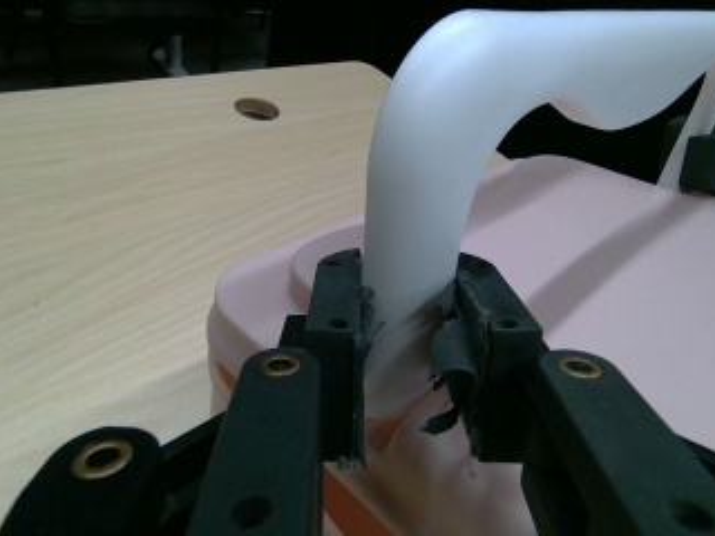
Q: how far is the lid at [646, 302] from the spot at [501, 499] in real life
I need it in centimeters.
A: I'd say 10.7cm.
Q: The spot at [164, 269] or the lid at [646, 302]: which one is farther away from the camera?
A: I think the spot at [164, 269].
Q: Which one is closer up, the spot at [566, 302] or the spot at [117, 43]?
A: The spot at [566, 302], it seems.
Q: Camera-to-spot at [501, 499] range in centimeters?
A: About 8.5cm.
